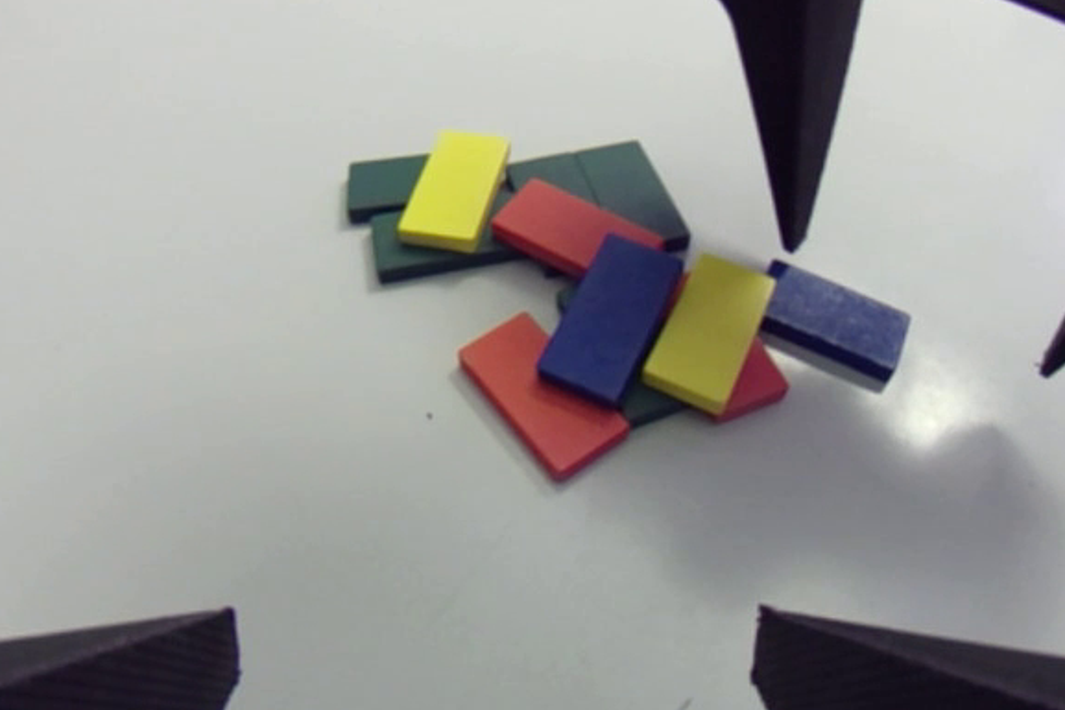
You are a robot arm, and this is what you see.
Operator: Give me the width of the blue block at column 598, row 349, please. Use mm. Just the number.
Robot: 22
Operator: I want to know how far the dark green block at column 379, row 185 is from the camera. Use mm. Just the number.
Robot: 238
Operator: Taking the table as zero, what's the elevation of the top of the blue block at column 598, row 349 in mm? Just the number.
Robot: 18
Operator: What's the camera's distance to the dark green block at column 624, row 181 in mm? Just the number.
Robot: 234
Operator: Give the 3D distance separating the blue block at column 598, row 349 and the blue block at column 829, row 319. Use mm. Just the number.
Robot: 65
